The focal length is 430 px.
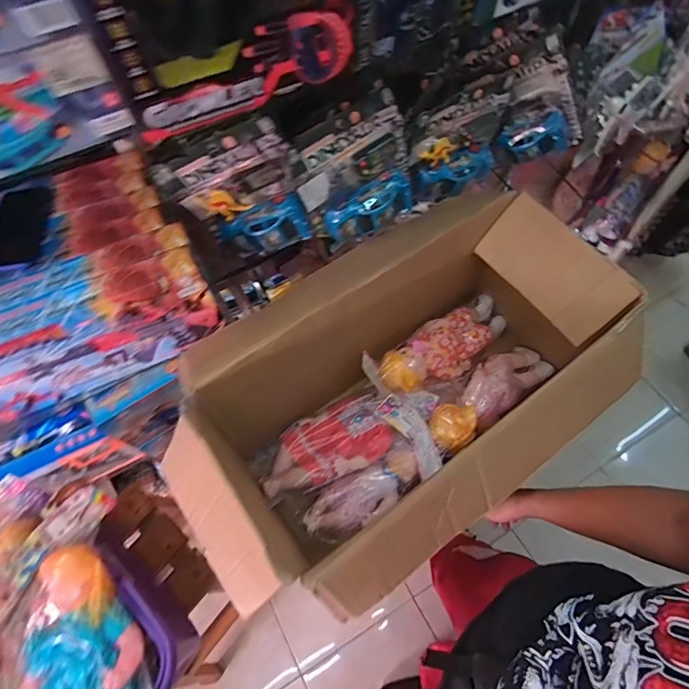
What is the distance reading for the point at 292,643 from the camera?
1.305m

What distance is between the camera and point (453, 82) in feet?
2.438

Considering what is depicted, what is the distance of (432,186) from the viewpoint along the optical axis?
0.832 metres

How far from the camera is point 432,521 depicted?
0.555 m

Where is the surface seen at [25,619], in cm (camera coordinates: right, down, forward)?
(-42.1, 36.5, 57.3)

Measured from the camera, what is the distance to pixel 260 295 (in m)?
1.650

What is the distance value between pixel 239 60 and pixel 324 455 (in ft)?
1.965

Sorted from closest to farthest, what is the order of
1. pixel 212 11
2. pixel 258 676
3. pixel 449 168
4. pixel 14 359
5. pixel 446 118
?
pixel 212 11 → pixel 14 359 → pixel 446 118 → pixel 449 168 → pixel 258 676

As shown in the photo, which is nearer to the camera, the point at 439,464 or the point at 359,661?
the point at 439,464

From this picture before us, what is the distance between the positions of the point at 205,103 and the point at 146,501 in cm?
74.4

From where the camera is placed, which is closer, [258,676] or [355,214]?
[355,214]

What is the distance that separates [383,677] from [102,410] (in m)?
1.140

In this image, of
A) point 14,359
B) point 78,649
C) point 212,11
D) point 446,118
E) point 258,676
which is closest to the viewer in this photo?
point 212,11

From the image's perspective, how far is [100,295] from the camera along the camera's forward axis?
0.632 metres

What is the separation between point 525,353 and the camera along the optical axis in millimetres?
910

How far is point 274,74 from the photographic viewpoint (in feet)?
1.557

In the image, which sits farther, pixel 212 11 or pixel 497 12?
pixel 497 12

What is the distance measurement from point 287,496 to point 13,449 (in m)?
0.566

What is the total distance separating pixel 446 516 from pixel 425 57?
2.293ft

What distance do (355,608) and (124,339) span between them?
0.534 metres

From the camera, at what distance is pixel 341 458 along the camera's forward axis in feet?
2.587

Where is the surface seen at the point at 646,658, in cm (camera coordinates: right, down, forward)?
(19.4, 20.2, 26.8)

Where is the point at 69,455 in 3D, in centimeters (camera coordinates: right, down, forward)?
(-53.3, 21.7, 84.8)
